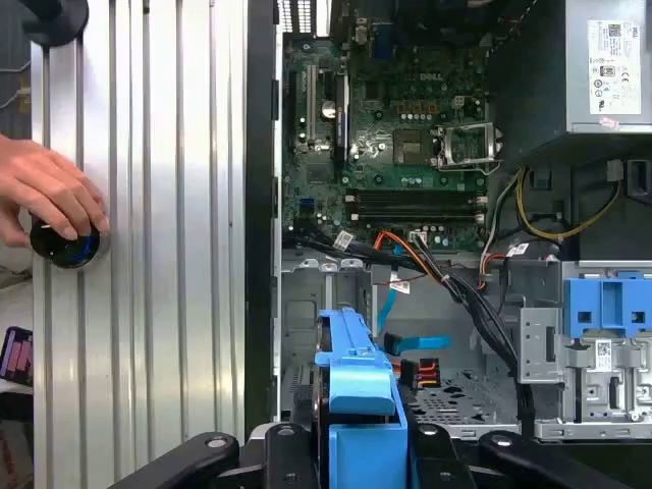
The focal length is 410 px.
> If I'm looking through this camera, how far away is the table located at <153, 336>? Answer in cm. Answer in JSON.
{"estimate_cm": 47.9}
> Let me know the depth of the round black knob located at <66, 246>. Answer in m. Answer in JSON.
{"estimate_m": 0.431}
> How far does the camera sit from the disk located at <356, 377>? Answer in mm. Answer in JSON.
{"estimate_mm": 114}
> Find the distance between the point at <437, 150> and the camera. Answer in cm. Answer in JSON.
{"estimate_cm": 46.9}
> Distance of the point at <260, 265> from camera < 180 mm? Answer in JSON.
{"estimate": false}
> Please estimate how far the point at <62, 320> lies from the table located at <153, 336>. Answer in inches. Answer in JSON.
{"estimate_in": 4.3}
